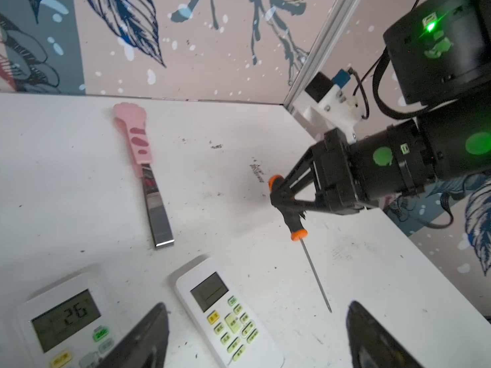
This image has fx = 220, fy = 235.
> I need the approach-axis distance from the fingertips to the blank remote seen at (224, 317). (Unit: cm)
Around 8.9 cm forward.
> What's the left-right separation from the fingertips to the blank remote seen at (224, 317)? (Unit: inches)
About 1.2 in left.
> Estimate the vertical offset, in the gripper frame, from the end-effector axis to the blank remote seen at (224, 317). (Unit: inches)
Move the gripper 5.2 in down.
